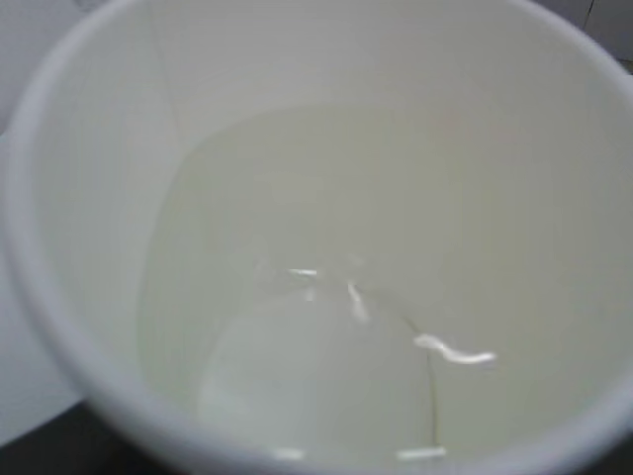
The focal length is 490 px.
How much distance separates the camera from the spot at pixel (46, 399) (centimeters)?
The spot at pixel (46, 399) sits about 26.9cm away.

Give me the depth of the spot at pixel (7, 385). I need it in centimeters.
About 27.5cm from the camera.

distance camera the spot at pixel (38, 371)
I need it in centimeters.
Roughly 28.2cm.

